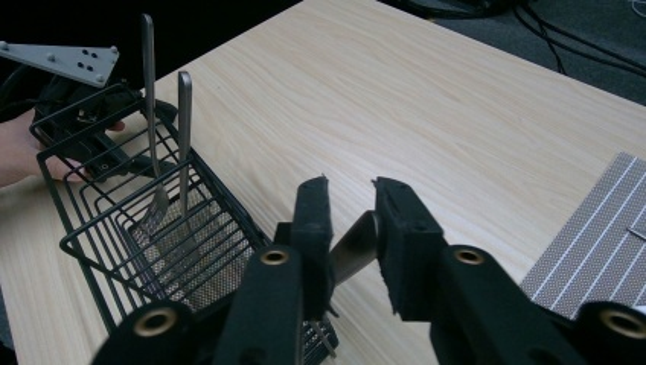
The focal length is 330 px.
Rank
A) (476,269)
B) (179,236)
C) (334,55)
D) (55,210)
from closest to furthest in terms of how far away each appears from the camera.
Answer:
(476,269)
(179,236)
(55,210)
(334,55)

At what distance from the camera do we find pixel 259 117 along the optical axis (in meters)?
0.407

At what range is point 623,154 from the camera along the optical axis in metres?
0.313

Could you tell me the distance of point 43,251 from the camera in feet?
1.088

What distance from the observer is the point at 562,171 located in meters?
0.312

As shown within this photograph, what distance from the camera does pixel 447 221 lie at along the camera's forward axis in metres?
0.298

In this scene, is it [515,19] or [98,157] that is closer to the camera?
[98,157]

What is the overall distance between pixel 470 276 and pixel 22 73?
40.5cm

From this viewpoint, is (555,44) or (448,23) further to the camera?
(448,23)

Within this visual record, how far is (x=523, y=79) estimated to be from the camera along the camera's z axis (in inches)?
15.35

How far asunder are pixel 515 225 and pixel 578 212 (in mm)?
56

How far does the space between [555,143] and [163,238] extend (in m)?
0.398

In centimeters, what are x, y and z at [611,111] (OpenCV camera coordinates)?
(30.5, -7.4, 34.7)

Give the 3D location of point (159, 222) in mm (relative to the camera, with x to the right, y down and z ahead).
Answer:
(-155, 39, 314)

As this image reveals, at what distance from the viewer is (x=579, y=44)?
4.333 feet

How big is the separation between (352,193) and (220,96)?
23.8 cm

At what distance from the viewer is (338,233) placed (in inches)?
11.91

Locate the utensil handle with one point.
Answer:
(352,245)
